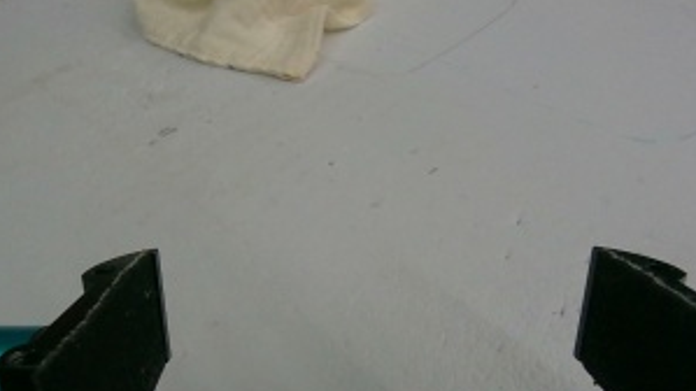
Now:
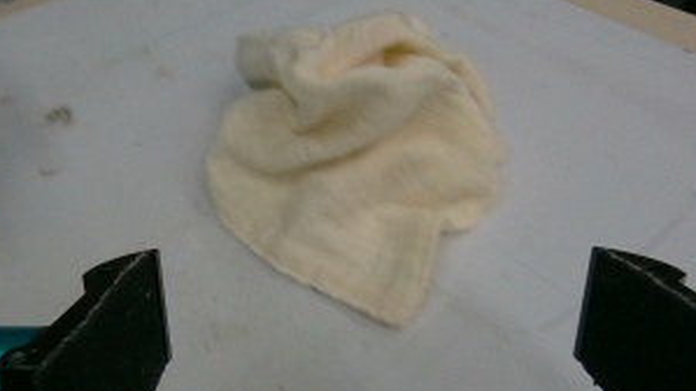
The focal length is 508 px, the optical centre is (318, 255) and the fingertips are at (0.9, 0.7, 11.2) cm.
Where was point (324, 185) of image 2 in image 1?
out of view
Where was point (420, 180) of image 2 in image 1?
out of view
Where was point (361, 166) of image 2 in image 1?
out of view
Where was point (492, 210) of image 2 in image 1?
[368, 17]
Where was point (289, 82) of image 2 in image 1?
out of view
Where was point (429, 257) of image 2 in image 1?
[318, 31]
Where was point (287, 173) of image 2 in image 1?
out of view
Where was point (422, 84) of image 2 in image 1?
out of view
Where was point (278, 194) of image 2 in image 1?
[194, 17]
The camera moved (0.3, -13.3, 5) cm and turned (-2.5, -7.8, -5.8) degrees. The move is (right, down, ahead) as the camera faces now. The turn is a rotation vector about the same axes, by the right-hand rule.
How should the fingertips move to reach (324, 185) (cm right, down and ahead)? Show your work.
Match in image 1: out of view, so can't triangulate
Depth by eye ≈ 24.0 cm
Right of the camera = (x − centre x) × depth ÷ focal length = (324 − 318) × 24.0 ÷ 508 = 0.3 cm
Down from the camera = (y − centre y) × depth ÷ focal length = (185 − 255) × 24.0 ÷ 508 = -3.3 cm
Offset = (right, down, depth) − fingertips = (0.3, -3.3, 24.0) − (0.9, 0.7, 11.2) = (-0.6, -4.0, 12.8) cm
Between the fingers? no
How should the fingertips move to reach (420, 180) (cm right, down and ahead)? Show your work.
Match in image 1: out of view, so can't triangulate
Depth by eye ≈ 24.5 cm
Right of the camera = (x − centre x) × depth ÷ focal length = (420 − 318) × 24.5 ÷ 508 = 4.9 cm
Down from the camera = (y − centre y) × depth ÷ focal length = (180 − 255) × 24.5 ÷ 508 = -3.6 cm
Offset = (right, down, depth) − fingertips = (4.9, -3.6, 24.5) − (0.9, 0.7, 11.2) = (4.0, -4.3, 13.3) cm
Between the fingers? no
